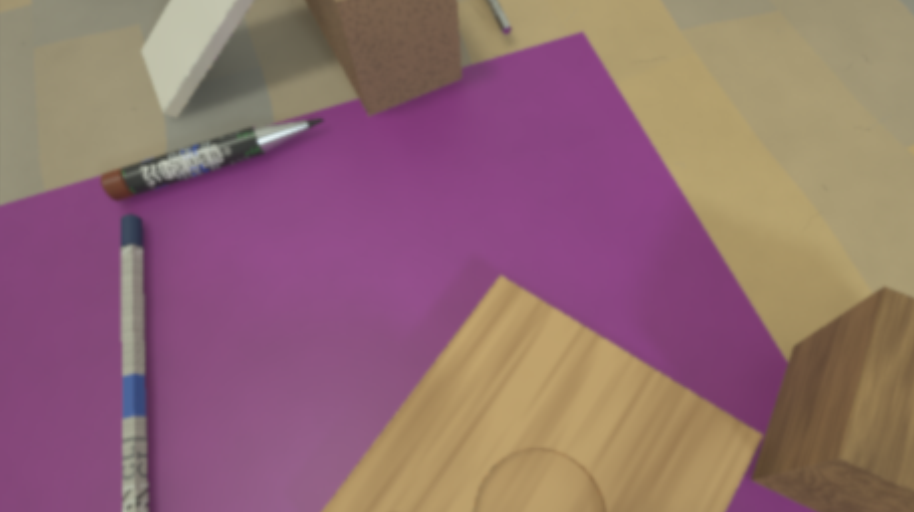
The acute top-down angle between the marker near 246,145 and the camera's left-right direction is 20°.
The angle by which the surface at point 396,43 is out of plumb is 0°.
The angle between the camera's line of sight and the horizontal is 62°.
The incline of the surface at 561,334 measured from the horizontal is 0°.
